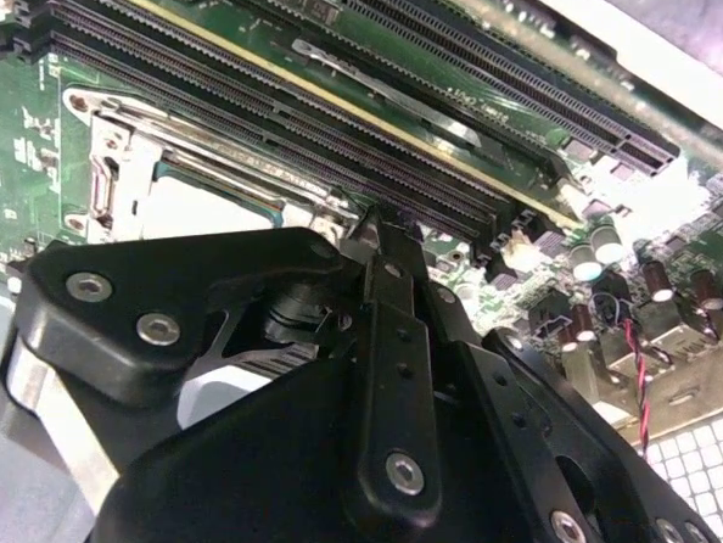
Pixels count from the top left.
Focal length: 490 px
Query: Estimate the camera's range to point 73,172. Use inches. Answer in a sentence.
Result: Point 73,172 lies at roughly 6.3 inches from the camera.
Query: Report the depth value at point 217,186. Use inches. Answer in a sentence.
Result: From the lens, point 217,186 is about 5.9 inches away.
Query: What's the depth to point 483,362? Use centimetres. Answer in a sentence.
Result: In camera coordinates, point 483,362 has a depth of 9.6 centimetres.
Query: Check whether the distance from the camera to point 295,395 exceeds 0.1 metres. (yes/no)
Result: no
